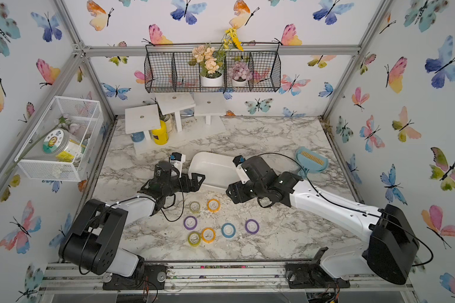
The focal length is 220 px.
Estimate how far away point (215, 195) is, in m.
0.951
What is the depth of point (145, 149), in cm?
109.8
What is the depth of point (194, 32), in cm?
90.5
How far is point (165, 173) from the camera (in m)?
0.726
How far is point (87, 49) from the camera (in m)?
0.941
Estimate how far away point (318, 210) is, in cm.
52.2
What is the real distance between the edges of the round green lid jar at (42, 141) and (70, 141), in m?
0.087
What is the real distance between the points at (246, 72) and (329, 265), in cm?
69.6
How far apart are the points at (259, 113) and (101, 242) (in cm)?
100.7
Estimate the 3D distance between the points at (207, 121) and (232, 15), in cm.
50.2
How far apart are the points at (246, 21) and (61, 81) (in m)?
0.732
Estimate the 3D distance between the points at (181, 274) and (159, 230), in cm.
17.3
